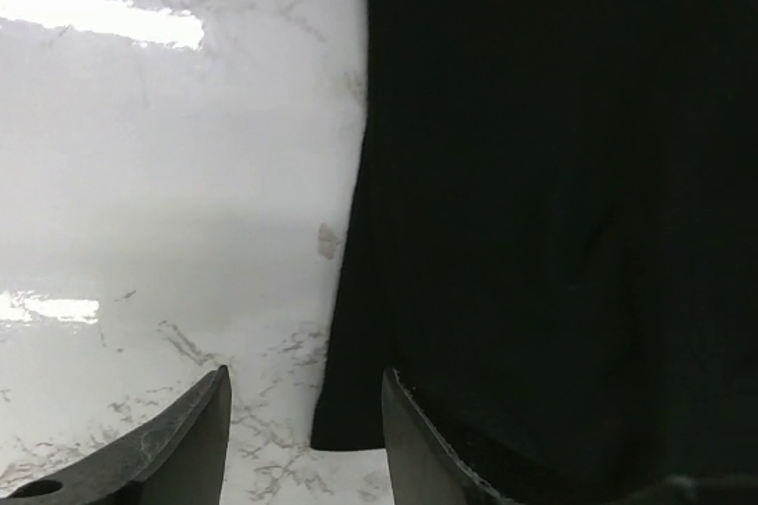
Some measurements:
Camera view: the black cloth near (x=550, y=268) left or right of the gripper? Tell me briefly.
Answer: Right, that's it.
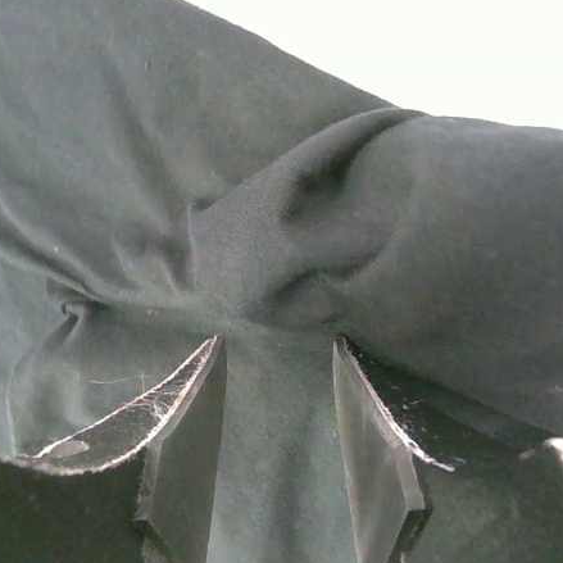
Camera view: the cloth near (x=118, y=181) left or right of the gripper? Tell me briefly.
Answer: Left, that's it.
